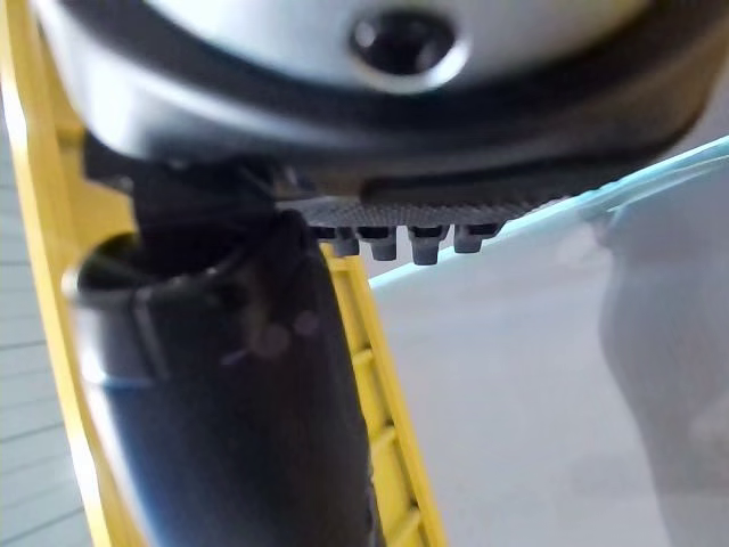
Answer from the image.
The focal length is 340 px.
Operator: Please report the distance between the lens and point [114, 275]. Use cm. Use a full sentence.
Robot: Along the camera's viewing axis, point [114, 275] is 5.0 centimeters out.
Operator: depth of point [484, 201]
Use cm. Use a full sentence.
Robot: In this image, the depth of point [484, 201] is roughly 6.7 centimeters.
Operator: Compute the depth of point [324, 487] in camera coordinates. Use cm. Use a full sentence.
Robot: From where the picture was taken, point [324, 487] is about 6.5 centimeters away.
